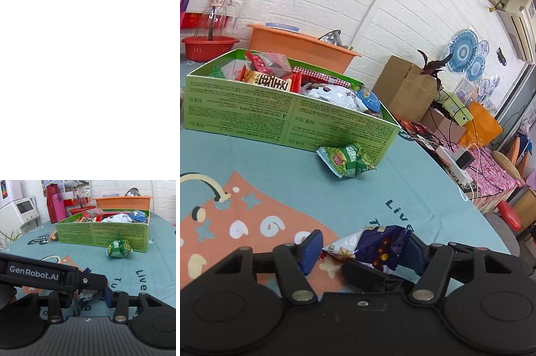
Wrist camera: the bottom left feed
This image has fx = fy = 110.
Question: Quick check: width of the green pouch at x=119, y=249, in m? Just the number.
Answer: 0.049

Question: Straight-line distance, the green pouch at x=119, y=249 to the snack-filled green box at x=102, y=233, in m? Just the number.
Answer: 0.066

